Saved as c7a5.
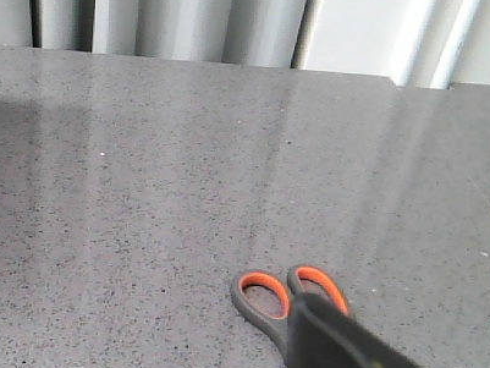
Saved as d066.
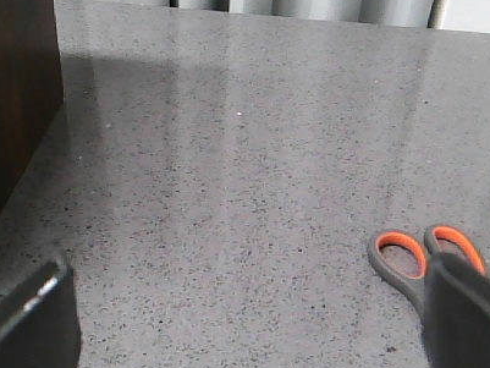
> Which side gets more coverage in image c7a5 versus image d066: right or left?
right
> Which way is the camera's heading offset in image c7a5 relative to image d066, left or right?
right
